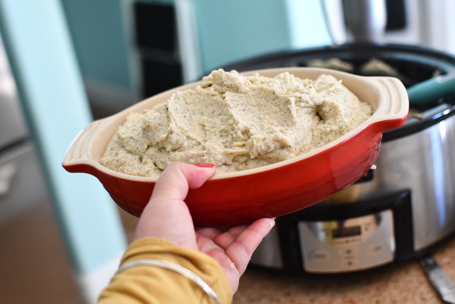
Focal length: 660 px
length (the red ceramic baking dish): 28.5 cm
the slow cooker control panel longest visible dimension: 10.3 cm
